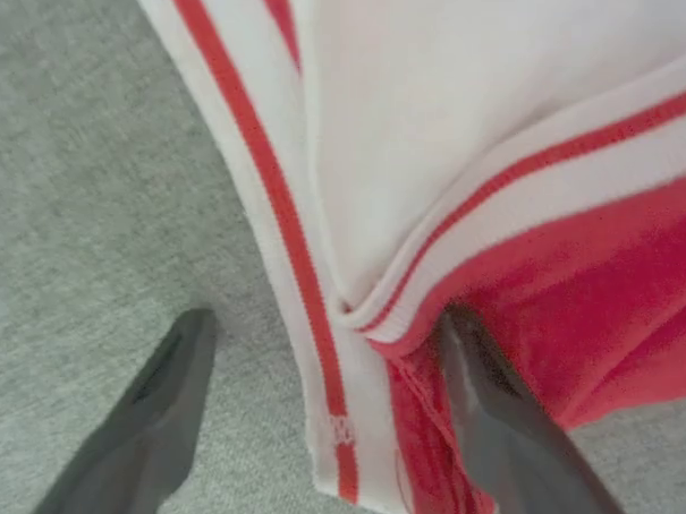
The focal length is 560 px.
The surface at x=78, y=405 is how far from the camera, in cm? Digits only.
12.2
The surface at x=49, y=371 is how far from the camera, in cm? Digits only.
12.0
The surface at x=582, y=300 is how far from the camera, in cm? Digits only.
9.9
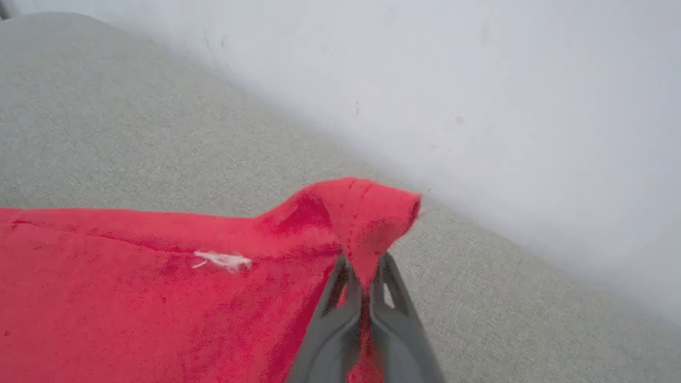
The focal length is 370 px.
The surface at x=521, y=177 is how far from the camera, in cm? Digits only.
37.6
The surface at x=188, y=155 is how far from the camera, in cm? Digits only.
36.8
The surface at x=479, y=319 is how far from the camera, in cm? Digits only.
27.8
